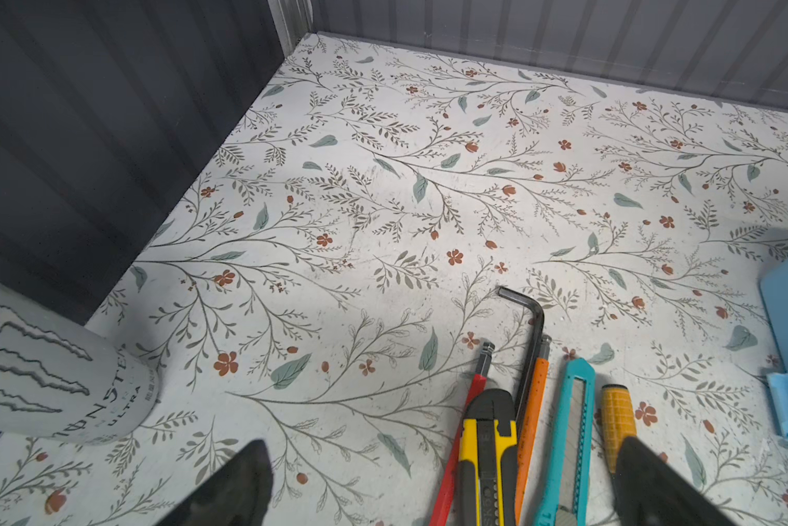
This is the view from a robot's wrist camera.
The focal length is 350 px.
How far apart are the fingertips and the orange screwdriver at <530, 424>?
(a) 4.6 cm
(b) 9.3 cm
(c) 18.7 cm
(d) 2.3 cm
(c)
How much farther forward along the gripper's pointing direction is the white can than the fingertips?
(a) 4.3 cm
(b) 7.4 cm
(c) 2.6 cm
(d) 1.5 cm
(b)
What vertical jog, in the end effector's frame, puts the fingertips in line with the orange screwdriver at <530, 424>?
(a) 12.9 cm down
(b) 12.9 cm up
(a)
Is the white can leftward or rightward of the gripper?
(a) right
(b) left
(b)
